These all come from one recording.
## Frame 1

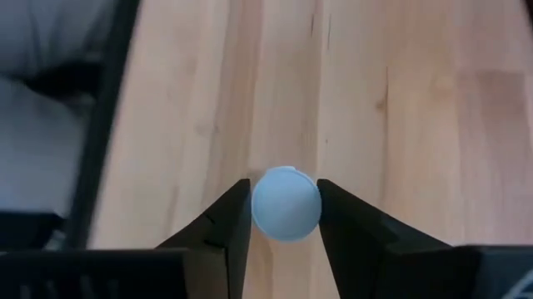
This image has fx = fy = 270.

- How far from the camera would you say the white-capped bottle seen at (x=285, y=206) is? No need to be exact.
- 4 in.
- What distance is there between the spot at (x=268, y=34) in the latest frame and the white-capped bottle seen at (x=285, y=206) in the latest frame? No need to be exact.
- 6 in.
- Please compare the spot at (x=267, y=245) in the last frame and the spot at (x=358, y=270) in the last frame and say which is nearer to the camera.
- The spot at (x=358, y=270) in the last frame.
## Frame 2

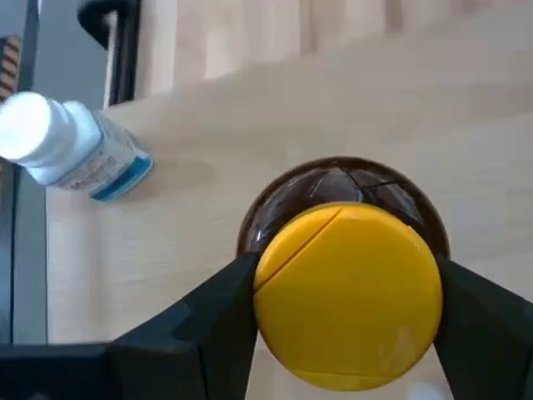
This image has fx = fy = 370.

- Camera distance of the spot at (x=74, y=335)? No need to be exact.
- 11 in.
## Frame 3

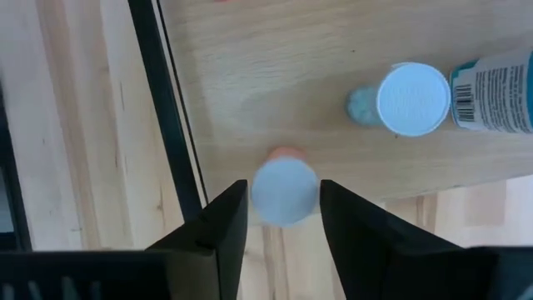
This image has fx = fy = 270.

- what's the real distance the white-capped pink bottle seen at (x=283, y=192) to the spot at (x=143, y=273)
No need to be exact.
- 3 in.
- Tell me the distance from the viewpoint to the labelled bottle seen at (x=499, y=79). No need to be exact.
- 5 in.
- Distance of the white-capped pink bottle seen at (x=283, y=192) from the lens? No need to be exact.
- 4 in.
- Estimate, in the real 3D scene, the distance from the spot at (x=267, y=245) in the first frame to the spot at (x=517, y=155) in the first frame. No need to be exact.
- 7 in.
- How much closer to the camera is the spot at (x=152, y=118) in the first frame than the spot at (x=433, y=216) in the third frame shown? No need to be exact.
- 5 in.
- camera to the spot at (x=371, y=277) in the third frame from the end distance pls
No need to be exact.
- 3 in.
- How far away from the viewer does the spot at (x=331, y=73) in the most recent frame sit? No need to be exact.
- 6 in.
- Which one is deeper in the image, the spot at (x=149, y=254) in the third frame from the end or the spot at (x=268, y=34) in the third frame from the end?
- The spot at (x=268, y=34) in the third frame from the end.
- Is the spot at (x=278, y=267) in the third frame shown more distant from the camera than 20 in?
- Nope.
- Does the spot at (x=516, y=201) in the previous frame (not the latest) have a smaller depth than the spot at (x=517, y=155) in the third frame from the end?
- Nope.
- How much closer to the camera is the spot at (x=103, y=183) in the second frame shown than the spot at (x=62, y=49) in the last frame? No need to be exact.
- 2 in.
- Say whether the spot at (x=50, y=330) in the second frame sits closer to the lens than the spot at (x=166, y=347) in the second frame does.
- Nope.
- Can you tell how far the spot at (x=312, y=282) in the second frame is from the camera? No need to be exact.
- 3 in.
